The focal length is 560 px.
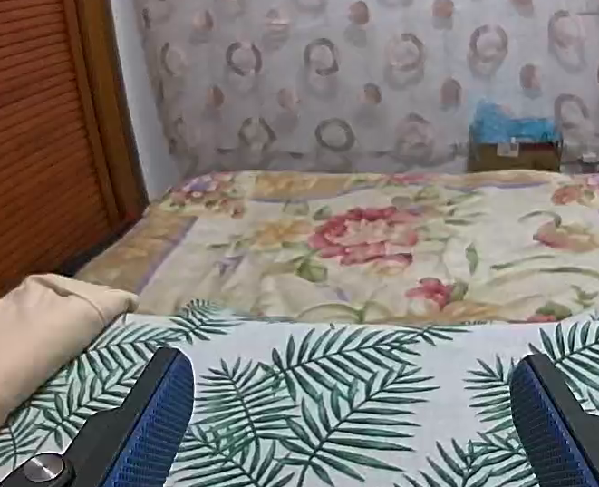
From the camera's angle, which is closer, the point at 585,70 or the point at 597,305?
the point at 597,305

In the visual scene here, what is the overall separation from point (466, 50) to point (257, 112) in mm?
885

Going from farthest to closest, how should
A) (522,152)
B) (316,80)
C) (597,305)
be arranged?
(316,80) → (522,152) → (597,305)

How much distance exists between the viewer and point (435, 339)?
43.3 centimetres

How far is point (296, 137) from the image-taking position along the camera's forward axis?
227.7 cm

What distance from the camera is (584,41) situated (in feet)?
5.829

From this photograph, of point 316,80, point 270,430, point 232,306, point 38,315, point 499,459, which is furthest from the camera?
point 316,80

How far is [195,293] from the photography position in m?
1.105

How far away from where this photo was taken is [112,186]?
4.877ft

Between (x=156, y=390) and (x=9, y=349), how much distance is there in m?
0.416

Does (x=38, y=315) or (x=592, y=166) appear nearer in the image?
(x=38, y=315)

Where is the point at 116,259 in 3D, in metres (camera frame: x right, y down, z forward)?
(-0.406, 0.039, 1.190)

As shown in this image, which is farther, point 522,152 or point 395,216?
point 522,152

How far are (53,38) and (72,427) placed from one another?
3.662 ft

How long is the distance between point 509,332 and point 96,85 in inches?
51.14

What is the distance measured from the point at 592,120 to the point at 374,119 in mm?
863

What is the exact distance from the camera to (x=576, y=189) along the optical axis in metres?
1.290

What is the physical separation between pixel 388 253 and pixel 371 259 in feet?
0.146

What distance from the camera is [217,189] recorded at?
156.1cm

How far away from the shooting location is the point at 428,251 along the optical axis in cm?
116.0

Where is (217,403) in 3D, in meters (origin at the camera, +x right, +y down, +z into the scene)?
(-0.063, 0.120, 0.407)

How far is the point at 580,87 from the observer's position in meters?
1.854

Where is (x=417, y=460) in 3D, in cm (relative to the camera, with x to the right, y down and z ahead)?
(7.2, 13.7, 32.7)
